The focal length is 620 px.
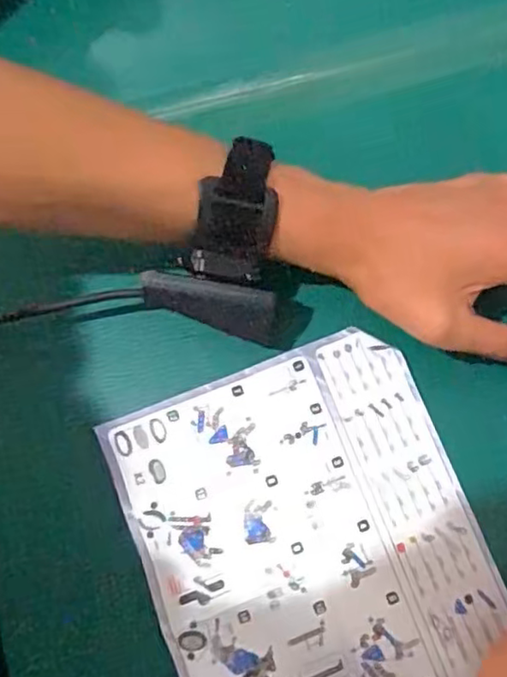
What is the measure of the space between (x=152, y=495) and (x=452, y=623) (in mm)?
171

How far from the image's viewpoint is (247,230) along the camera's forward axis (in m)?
0.314

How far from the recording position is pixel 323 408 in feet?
1.109

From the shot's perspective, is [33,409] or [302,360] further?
[33,409]

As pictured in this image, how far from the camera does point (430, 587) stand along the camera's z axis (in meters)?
0.298

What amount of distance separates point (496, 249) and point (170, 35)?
0.284m

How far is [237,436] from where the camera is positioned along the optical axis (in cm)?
34.2

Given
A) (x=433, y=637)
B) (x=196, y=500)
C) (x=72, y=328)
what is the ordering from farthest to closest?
(x=72, y=328) → (x=196, y=500) → (x=433, y=637)

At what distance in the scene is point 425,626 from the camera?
0.961ft

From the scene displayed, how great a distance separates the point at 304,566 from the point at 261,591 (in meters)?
0.025

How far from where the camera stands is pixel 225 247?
1.053 feet

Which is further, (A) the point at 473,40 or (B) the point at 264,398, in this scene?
(A) the point at 473,40

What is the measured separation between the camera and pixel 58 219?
0.316 meters

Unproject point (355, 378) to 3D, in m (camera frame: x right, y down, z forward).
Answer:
(0.060, 0.024, 0.341)

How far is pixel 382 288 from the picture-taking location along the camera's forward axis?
0.314 metres

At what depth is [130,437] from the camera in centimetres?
35.0

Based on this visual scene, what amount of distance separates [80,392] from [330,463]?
0.154 meters

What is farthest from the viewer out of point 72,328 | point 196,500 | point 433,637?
point 72,328

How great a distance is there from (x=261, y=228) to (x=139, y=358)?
11.8cm

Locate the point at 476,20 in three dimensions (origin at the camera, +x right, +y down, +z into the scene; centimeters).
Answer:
(15.1, -20.8, 40.4)

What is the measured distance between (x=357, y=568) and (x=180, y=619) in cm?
9.2

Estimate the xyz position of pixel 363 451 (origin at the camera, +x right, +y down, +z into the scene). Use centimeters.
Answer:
(6.2, 6.3, 32.8)
